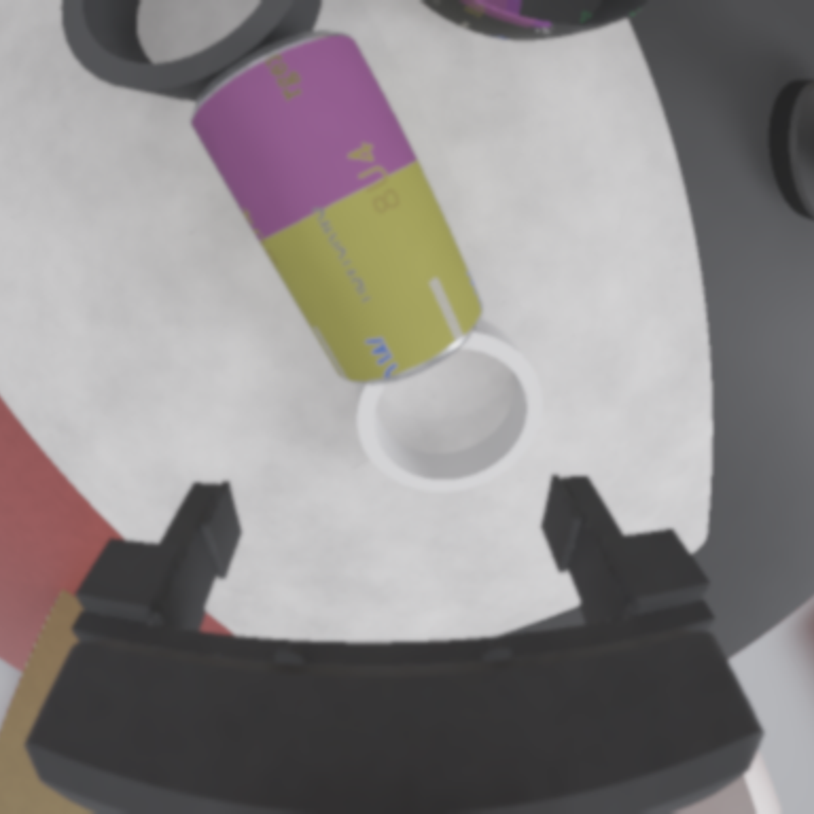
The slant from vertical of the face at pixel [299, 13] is 0°.
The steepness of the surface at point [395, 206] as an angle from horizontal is 33°.
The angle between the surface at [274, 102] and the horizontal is 1°.
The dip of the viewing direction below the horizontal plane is 59°.
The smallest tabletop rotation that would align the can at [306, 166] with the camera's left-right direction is 66°.
